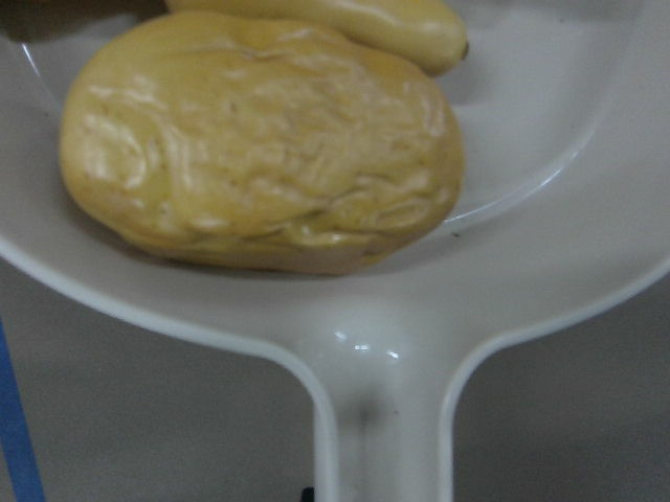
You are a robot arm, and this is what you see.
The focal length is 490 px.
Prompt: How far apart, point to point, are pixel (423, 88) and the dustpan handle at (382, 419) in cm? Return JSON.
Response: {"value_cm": 7.6}

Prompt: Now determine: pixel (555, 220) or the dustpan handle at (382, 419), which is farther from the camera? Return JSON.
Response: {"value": "pixel (555, 220)"}

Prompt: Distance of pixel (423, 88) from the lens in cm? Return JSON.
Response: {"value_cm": 11.3}

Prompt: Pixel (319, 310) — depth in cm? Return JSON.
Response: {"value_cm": 11.6}

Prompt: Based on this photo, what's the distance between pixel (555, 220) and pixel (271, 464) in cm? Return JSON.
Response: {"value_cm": 13.7}

